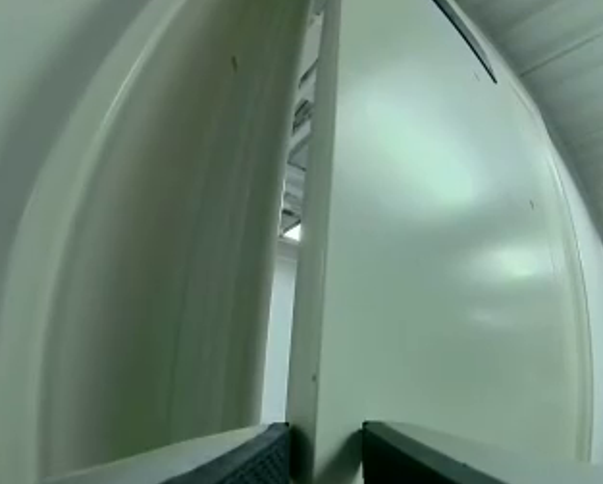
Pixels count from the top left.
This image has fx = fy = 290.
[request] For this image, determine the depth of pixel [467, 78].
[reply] 32.1 cm
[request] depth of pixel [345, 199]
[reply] 13.3 cm
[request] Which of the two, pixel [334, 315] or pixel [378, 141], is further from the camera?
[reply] Pixel [378, 141]
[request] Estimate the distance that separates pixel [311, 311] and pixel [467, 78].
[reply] 37.9 cm
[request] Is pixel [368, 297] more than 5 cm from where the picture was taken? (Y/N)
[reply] Y
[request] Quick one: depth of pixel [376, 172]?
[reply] 14.8 cm
